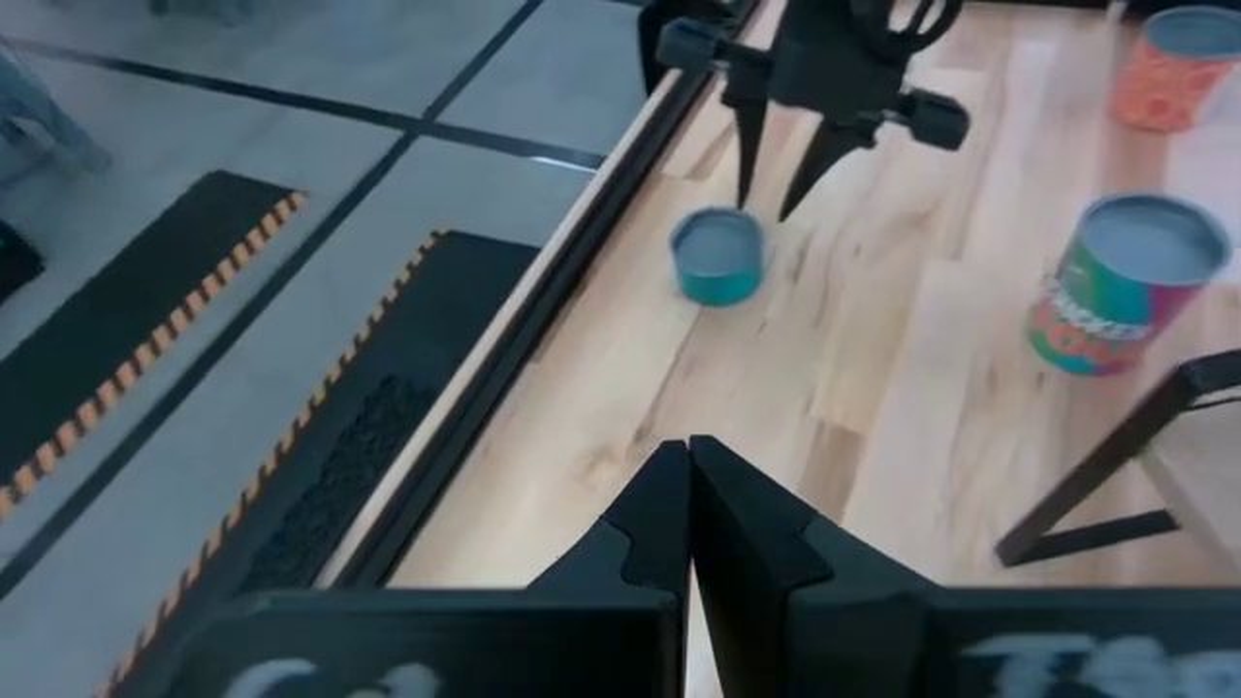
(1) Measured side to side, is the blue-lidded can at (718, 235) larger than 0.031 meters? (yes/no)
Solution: Yes
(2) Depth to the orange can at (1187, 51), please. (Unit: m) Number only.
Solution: 0.427
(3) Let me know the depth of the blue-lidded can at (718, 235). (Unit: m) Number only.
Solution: 0.444
